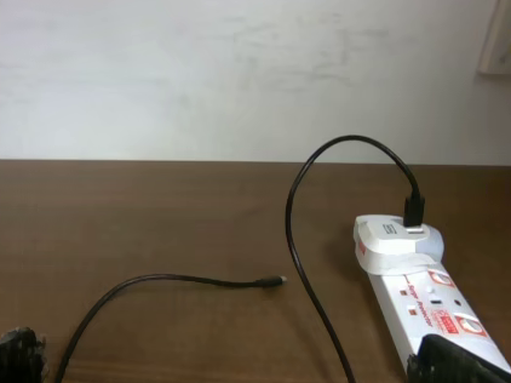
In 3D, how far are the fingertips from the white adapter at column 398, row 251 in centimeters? 28 cm
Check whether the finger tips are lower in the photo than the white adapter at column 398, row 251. yes
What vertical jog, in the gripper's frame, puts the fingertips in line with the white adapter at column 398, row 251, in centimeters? 10 cm down
